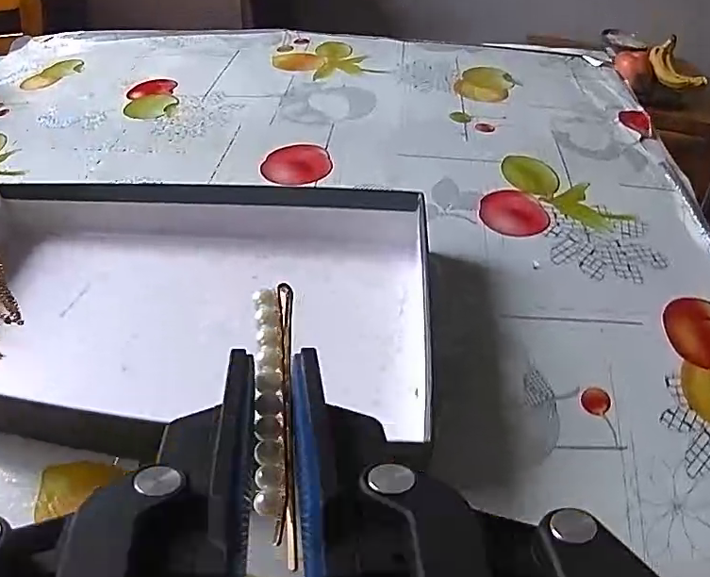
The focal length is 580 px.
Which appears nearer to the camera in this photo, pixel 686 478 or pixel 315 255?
pixel 686 478

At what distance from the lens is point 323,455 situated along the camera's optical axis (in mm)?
88

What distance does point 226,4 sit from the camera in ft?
3.486

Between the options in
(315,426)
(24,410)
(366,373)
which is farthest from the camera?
(366,373)

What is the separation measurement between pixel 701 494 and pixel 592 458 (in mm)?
64

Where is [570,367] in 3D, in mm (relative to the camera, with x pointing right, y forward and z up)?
(117, 296, -44)

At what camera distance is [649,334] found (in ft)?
1.020

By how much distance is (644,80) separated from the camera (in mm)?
1064

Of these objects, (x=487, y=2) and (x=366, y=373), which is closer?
(x=366, y=373)

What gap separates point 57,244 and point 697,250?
0.450 metres

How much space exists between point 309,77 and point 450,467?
1.387 feet

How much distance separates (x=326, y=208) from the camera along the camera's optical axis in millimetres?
348

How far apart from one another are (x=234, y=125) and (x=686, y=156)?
3.627 feet

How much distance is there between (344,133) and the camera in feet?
1.543

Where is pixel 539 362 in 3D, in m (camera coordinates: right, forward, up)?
(0.100, 0.300, -0.041)

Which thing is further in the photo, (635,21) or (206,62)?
(635,21)

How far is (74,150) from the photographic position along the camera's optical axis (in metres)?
0.455

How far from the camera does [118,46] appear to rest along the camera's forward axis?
63.6 centimetres

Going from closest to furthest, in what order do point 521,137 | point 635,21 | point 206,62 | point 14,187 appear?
point 14,187 < point 521,137 < point 206,62 < point 635,21

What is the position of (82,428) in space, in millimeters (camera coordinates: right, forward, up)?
(-119, 234, -65)

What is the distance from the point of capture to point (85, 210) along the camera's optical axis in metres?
0.356

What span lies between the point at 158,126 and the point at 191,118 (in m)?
0.031

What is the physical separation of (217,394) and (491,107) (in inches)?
14.64
